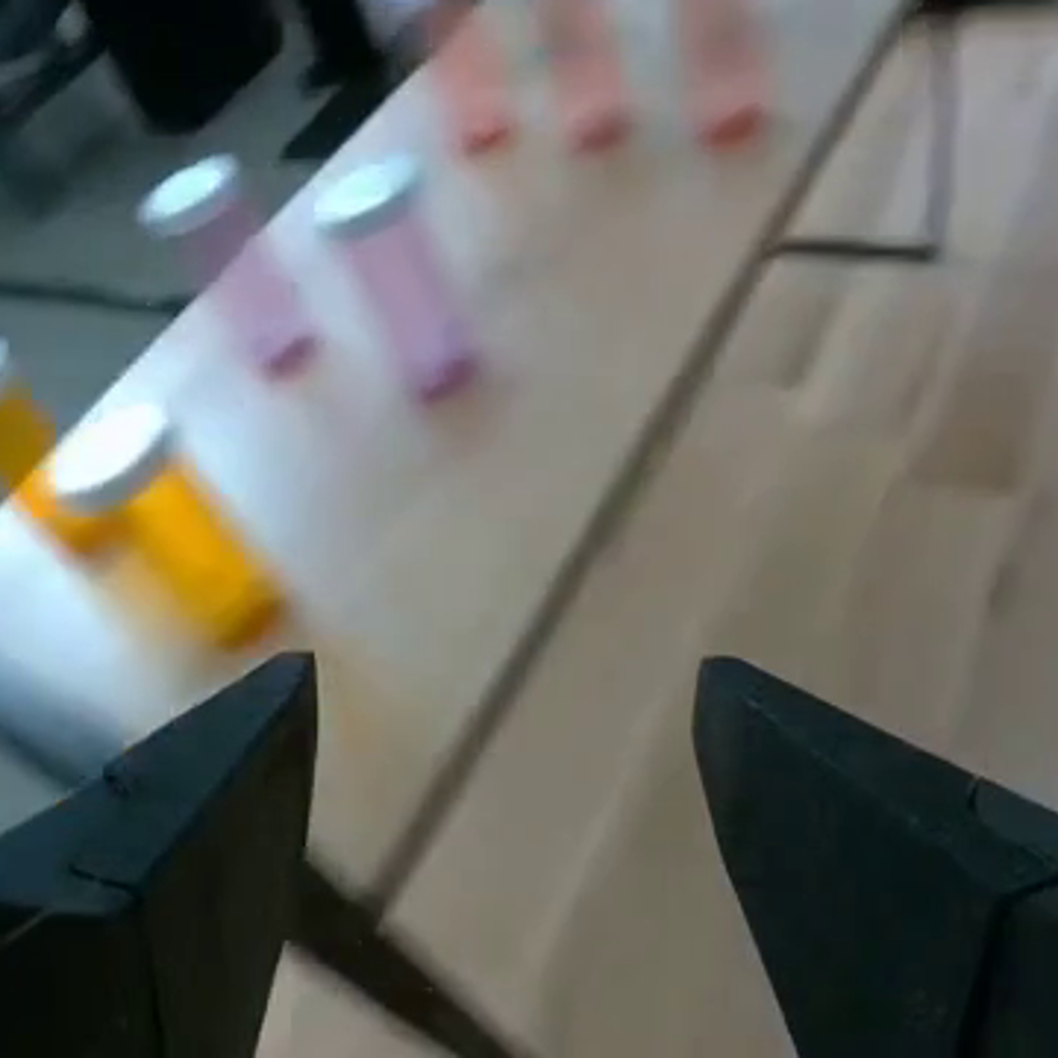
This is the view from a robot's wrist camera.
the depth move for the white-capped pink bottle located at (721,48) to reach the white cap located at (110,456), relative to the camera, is closer
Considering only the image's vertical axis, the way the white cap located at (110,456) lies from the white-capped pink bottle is down.
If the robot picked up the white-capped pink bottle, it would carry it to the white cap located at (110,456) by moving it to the left in the frame.
